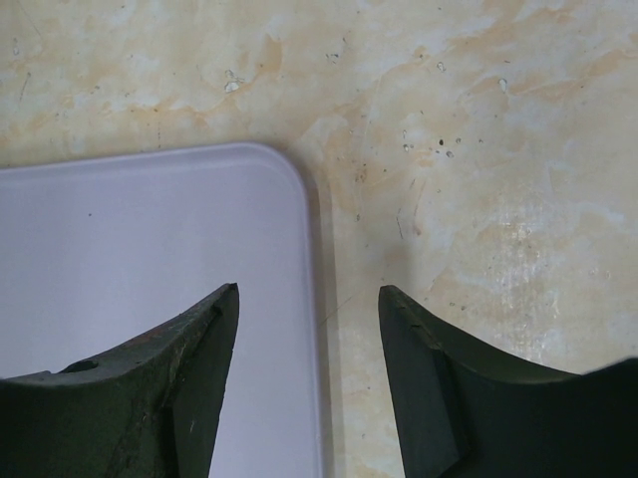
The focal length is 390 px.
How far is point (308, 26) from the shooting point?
0.20m

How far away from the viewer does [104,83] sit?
0.23 m

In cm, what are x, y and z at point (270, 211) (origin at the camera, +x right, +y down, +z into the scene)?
(-2.6, -1.7, 21.1)

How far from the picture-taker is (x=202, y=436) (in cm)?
10.4

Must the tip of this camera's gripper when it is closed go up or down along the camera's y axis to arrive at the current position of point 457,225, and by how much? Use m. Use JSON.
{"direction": "up", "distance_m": 0.028}

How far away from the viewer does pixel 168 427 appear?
0.08 metres

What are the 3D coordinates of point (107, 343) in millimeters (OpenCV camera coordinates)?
(-133, 63, 243)

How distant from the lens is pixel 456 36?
0.18 metres

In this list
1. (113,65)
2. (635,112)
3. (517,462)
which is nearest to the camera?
(517,462)

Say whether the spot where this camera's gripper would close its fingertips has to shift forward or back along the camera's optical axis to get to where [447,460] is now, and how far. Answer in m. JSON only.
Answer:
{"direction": "back", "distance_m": 0.071}

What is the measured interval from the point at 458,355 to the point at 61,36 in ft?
0.94

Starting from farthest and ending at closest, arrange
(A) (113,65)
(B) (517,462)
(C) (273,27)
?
(A) (113,65)
(C) (273,27)
(B) (517,462)

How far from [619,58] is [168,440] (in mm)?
222

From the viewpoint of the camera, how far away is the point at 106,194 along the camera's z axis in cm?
23.5

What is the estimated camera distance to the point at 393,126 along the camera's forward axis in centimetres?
19.5

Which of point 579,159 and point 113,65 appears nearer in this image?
point 579,159

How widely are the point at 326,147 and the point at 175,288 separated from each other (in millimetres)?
119

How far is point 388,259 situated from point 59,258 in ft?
0.68

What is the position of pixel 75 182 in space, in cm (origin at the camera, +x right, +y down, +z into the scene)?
(-15.1, -3.7, 24.0)

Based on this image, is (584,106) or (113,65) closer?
(584,106)

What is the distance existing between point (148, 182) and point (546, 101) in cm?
21.3

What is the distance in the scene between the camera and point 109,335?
0.24 metres

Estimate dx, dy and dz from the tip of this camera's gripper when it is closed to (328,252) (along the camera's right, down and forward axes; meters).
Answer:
(0.009, -0.015, 0.058)

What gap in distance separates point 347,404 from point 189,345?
0.14m

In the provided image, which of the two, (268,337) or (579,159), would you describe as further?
(268,337)

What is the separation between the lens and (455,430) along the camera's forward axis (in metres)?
0.07

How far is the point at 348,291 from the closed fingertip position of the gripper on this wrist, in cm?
6.0
